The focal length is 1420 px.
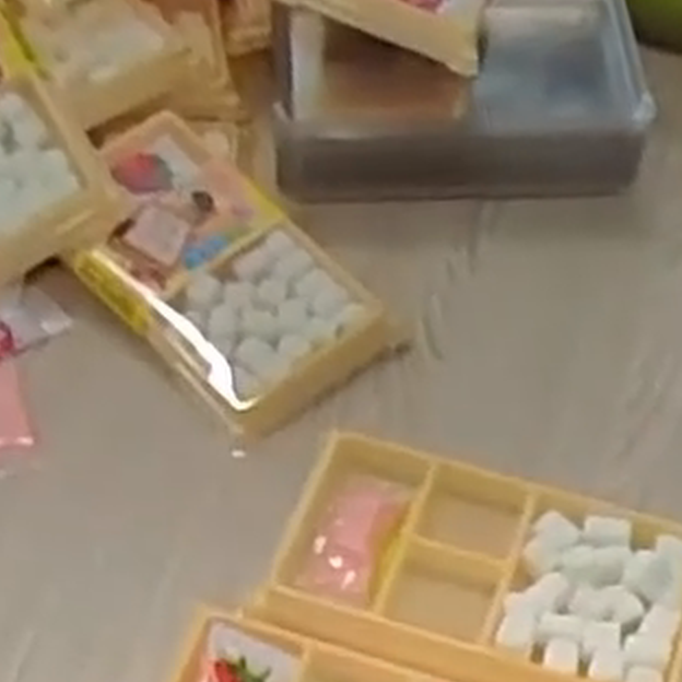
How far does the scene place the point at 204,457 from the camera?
0.48m

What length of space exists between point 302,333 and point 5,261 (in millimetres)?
114

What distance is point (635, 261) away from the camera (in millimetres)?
556

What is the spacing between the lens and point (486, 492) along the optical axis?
0.47 m

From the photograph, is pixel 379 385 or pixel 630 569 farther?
pixel 379 385

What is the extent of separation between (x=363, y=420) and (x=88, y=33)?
0.660 feet

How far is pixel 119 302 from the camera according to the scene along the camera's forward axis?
0.51m

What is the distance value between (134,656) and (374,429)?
0.12m

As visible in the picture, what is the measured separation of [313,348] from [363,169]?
9.4 cm

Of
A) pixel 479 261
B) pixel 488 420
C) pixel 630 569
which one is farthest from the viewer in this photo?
pixel 479 261

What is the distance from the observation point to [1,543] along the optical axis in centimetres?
46.6

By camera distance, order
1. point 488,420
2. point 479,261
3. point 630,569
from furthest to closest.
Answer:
point 479,261, point 488,420, point 630,569

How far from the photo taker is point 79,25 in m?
0.57

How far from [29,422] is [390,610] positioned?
0.475ft

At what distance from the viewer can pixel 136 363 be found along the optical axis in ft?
1.67

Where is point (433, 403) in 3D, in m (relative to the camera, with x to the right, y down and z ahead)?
(0.033, 0.022, 0.501)

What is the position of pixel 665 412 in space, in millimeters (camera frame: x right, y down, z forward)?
(115, 25, 504)

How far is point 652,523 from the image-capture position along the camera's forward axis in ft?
1.49

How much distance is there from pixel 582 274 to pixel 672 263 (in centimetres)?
3.6

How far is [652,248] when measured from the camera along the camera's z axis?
1.844 ft

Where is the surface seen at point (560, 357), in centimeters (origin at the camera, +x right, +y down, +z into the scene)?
(8.0, 0.6, 51.8)

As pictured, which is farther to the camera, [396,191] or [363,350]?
[396,191]

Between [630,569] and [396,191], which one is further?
[396,191]
